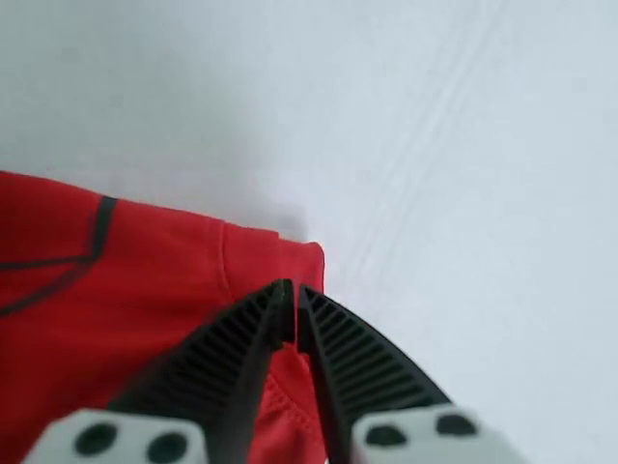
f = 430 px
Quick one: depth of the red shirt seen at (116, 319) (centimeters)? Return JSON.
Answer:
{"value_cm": 14.7}
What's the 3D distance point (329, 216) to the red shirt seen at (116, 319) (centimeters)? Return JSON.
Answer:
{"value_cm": 8.3}
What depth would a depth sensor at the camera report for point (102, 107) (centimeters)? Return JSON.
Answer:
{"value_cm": 14.9}
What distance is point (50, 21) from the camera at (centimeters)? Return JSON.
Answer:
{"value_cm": 14.3}
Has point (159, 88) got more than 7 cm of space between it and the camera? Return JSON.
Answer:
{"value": true}
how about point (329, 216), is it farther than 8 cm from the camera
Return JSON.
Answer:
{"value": true}
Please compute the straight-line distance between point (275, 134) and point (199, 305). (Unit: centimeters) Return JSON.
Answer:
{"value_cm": 6.6}
